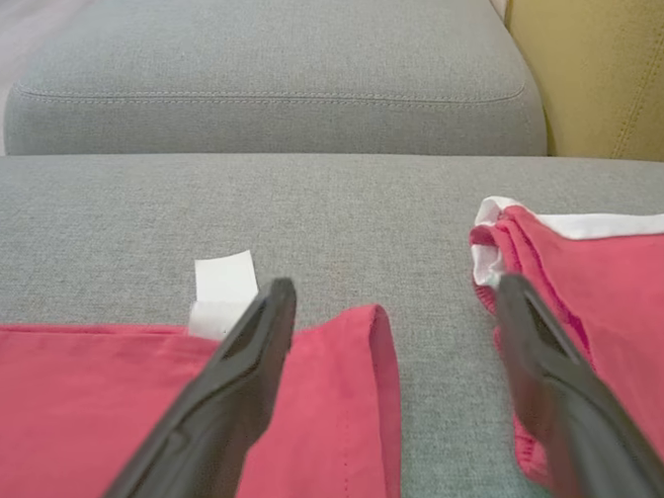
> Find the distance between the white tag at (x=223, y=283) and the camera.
22.5cm
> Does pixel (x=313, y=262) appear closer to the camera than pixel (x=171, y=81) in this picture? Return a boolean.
true
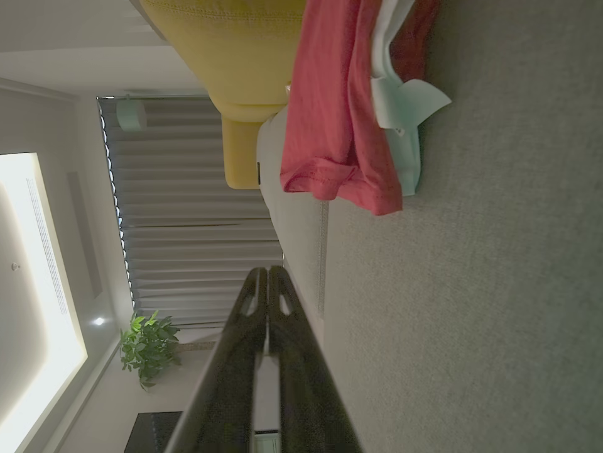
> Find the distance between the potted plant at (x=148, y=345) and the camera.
322.4cm
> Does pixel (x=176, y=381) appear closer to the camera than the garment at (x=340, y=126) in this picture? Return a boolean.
false
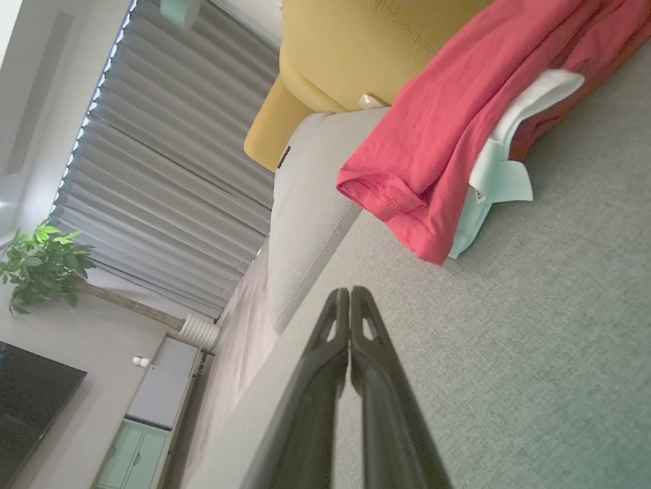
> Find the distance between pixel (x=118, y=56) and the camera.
329.6cm
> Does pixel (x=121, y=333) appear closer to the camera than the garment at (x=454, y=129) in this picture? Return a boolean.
false
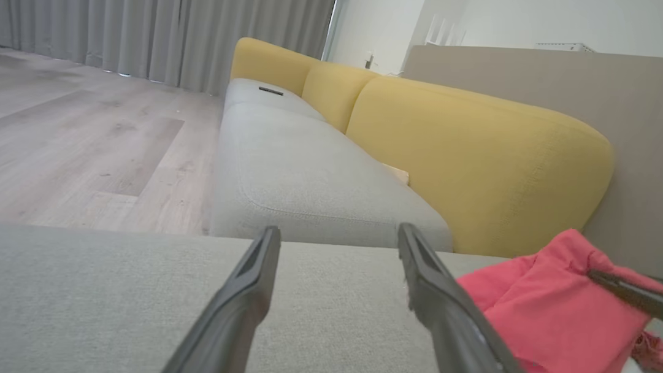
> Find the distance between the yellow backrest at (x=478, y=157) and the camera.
79.9cm
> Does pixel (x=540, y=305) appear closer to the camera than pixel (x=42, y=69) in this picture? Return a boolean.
true
